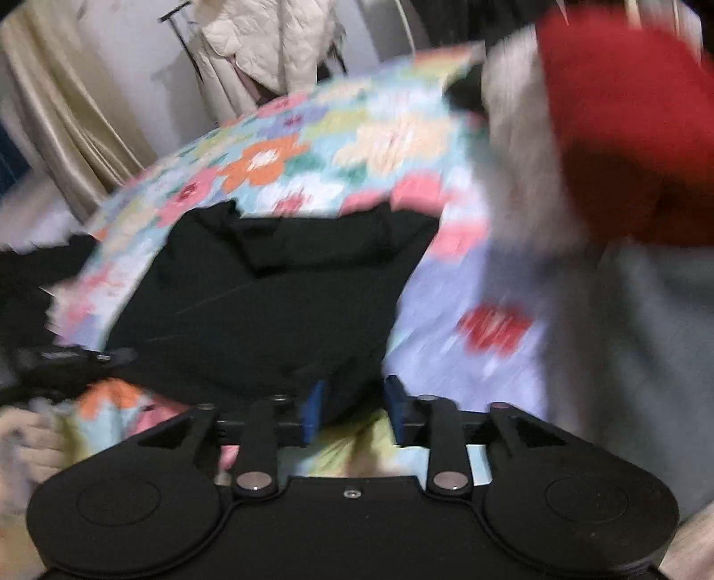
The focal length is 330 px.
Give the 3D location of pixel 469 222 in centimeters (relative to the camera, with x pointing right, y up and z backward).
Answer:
(10.1, 7.0, -25.9)

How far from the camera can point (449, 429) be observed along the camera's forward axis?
0.077 metres

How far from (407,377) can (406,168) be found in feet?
0.778

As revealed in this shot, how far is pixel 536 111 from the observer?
18.4 centimetres

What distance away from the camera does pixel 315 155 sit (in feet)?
1.401

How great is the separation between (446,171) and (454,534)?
0.329m

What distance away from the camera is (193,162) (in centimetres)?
67.2

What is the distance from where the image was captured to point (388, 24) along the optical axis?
2.942 ft

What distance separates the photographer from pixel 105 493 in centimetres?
4.2

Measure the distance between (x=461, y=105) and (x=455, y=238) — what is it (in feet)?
0.898

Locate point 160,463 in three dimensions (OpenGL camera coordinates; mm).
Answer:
(-39, -32, -55)

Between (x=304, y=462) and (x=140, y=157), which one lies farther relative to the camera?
(x=140, y=157)

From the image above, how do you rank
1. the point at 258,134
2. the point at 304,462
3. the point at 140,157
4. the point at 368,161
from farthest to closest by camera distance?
the point at 140,157 → the point at 258,134 → the point at 368,161 → the point at 304,462

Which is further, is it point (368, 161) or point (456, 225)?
point (368, 161)

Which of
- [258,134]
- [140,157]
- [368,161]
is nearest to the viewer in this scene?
[368,161]

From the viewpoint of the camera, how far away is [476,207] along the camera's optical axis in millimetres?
267

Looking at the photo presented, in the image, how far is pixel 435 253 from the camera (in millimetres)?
251

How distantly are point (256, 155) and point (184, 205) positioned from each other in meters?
0.151

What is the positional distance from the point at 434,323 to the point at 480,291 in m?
0.041

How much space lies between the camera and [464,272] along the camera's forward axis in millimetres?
233

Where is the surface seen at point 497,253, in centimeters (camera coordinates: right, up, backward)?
(11.3, 4.0, -23.2)

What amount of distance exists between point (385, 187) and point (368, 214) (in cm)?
5.2

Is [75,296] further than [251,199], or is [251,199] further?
[75,296]
